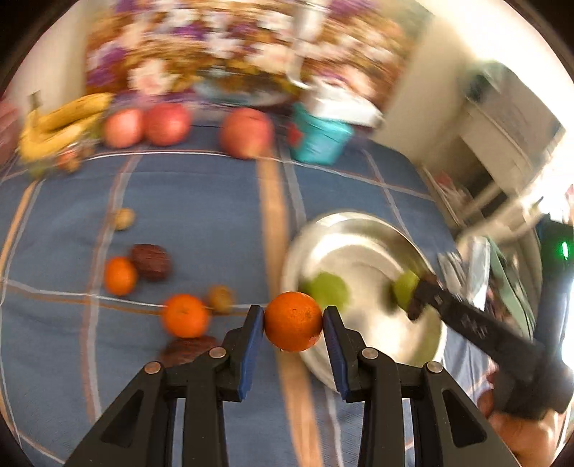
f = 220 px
Operator: What is the depth value of the spot at (x=137, y=240)?
Robot: 19.9cm.
Operator: What's the z-distance of the spot at (x=273, y=168) from the camera?
Robot: 30.9cm.
Operator: Report the depth value at the spot at (x=126, y=165).
Robot: 23.2cm.
Operator: How much depth separates the spot at (x=370, y=287) from the spot at (x=355, y=192)?
Robot: 7.8cm.
Operator: 7cm: is the spot at (x=191, y=322) farther than that from the camera?
Robot: Yes.
Operator: Tell me the distance from the viewpoint to the spot at (x=283, y=113).
Robot: 33.6cm.
Operator: I need the actual distance from the spot at (x=137, y=240) to the spot at (x=191, y=322), not the on-screen one.
Robot: 11.8cm.
